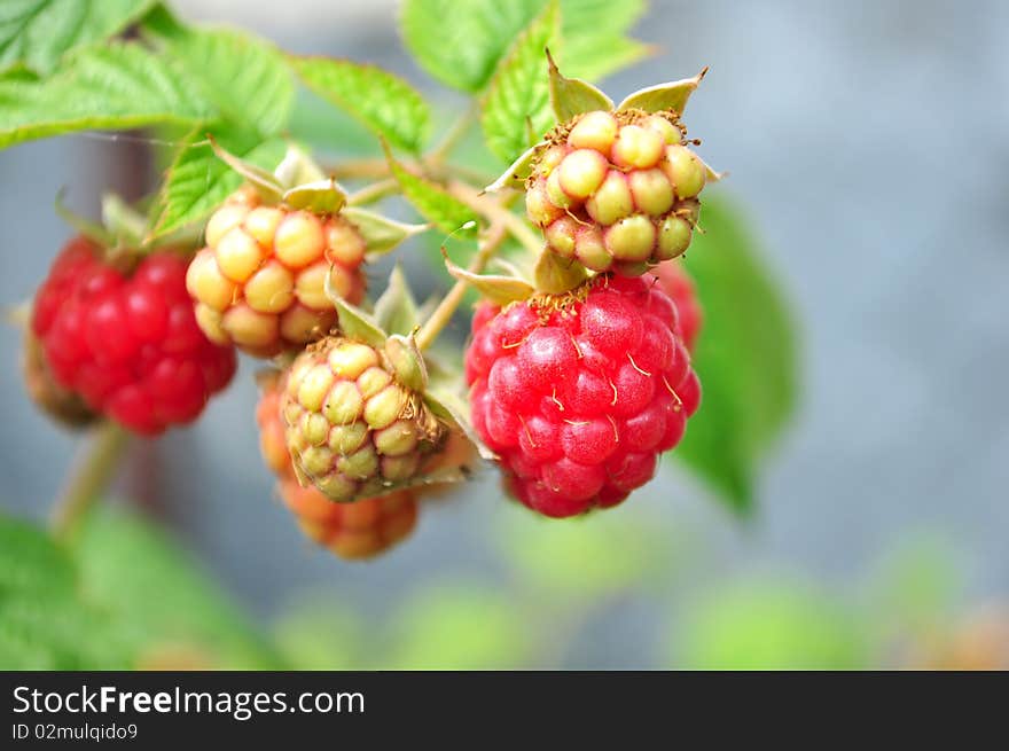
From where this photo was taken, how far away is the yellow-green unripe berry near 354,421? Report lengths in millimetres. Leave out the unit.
137

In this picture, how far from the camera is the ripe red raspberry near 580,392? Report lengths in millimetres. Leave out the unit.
137

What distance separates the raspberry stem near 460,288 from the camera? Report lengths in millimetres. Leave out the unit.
141

